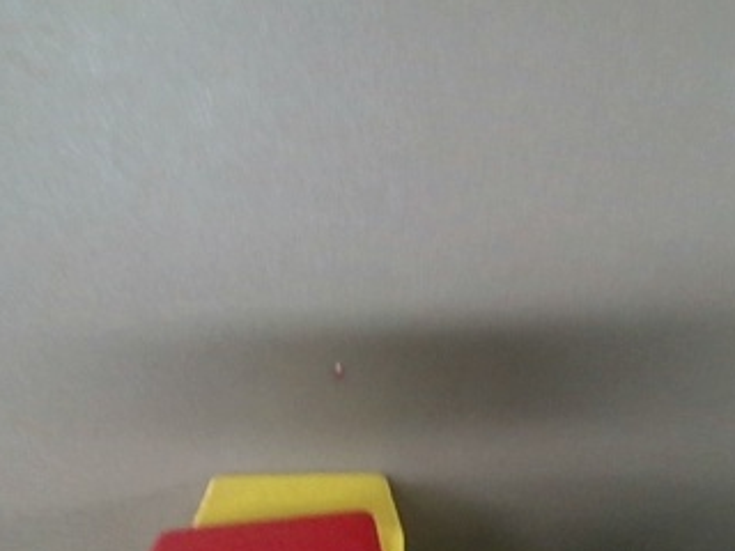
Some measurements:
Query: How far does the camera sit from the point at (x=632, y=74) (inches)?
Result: It's 9.9 in away.
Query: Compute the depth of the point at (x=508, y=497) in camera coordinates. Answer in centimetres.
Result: Close to 25.7 cm.
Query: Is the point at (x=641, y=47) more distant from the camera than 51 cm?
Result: No.
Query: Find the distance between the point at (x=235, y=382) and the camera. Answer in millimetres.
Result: Close to 249 mm.
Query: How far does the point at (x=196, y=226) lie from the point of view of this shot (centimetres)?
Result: I'd estimate 24.6 cm.
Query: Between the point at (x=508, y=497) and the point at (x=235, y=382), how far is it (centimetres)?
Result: Straight line: 8.6 cm.
